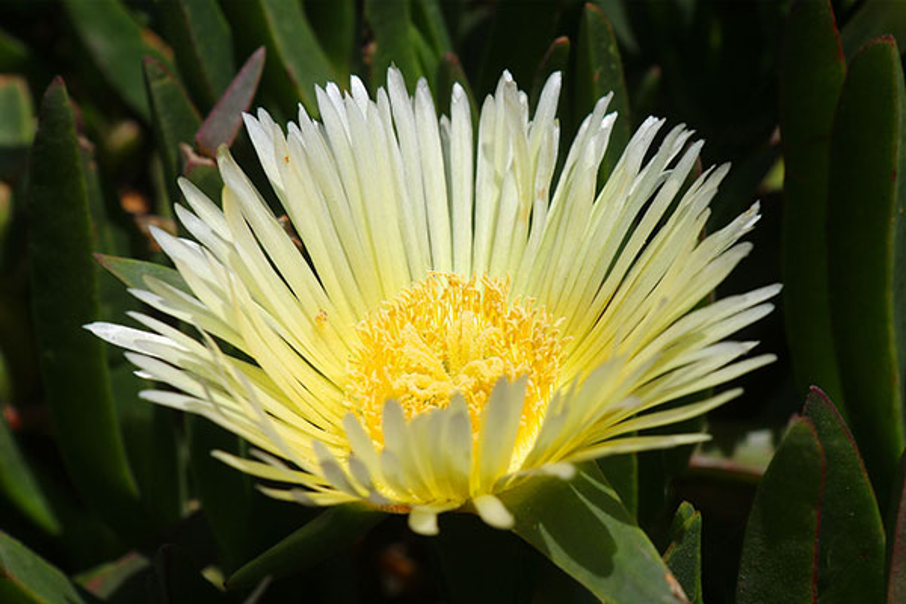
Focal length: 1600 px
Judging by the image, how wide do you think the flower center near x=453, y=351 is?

2.9 cm

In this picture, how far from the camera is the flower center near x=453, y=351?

22.2 cm

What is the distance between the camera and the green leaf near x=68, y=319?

21.6 cm

